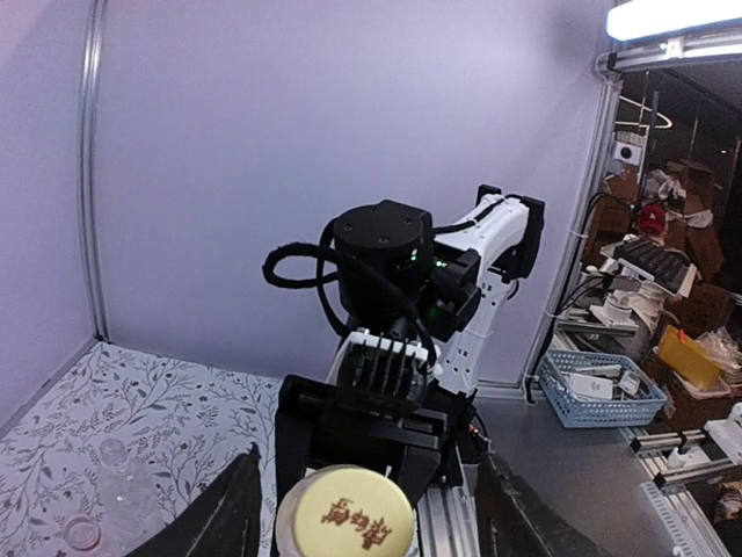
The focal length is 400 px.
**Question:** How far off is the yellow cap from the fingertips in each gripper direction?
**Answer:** 0.1 inches to the left / 0.1 inches down / 0.4 inches back

